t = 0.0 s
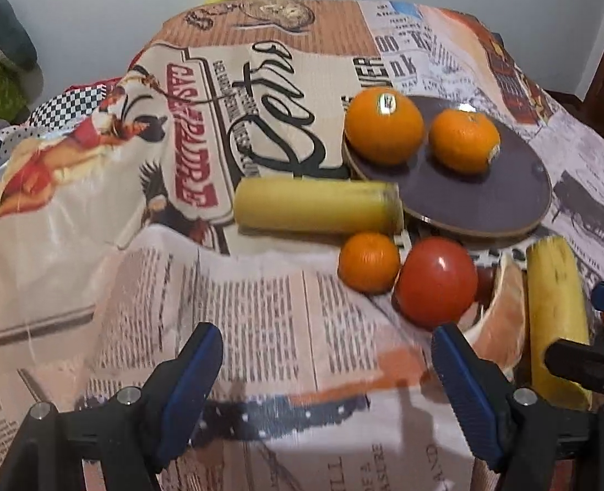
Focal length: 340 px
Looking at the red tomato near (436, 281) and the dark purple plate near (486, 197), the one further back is the dark purple plate.
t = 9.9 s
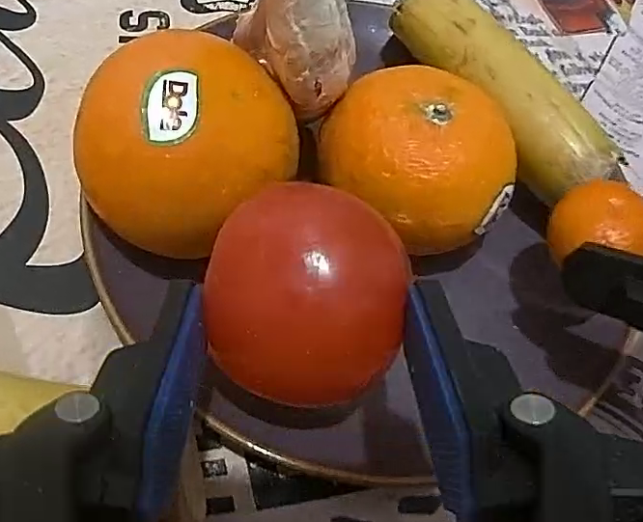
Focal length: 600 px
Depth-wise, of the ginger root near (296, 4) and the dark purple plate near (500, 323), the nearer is the ginger root.
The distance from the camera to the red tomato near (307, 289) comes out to 0.109 m.
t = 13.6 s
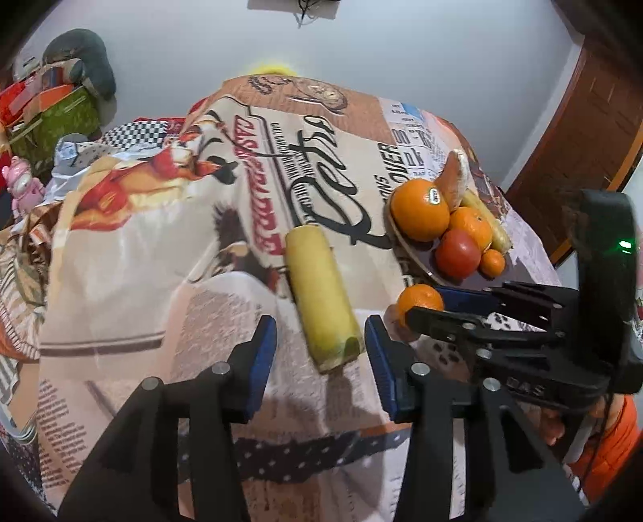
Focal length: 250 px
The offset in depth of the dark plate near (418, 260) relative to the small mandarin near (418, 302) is 0.049 m.
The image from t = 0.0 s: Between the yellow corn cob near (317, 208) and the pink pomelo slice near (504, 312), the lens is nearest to the pink pomelo slice.
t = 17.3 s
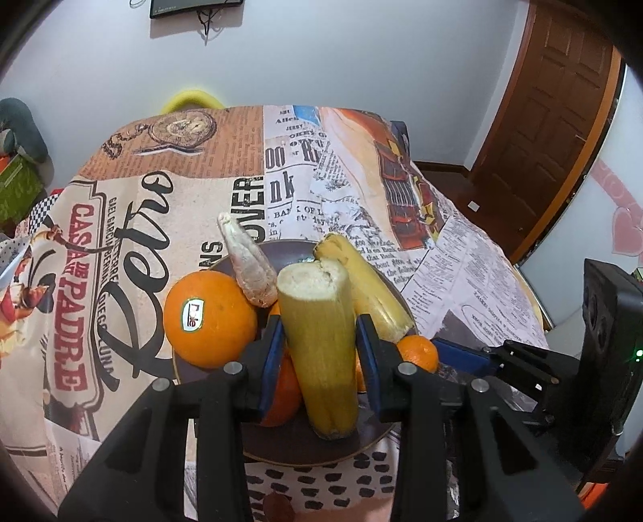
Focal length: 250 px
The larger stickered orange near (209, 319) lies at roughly 0.131 m from the camera.
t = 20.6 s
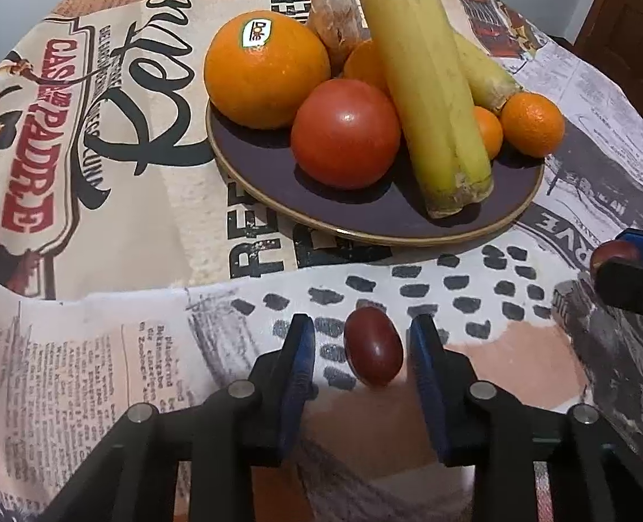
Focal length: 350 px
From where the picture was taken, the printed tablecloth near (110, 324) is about 0.128 m away.
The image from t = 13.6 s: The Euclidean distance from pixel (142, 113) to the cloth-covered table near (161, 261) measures 1.361 m.
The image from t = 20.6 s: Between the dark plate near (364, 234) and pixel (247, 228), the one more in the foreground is the dark plate near (364, 234).
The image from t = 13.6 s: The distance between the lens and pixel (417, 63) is 0.959 m.
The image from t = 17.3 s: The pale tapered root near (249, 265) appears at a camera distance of 0.130 m.
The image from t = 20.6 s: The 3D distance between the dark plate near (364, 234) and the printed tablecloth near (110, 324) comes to 0.115 m.
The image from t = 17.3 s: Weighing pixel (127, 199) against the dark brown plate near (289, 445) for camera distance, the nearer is the dark brown plate near (289, 445).
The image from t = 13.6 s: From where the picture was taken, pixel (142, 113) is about 0.892 m away.
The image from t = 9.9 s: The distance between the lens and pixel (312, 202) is 0.118 m.
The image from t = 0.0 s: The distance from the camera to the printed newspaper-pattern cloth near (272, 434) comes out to 0.150 m.
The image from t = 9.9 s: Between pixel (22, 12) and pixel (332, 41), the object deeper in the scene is pixel (22, 12).
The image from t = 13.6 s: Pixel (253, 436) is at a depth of 0.106 m.
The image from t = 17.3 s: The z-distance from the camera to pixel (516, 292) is 0.272 m.
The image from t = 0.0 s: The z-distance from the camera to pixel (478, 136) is 0.237 m.
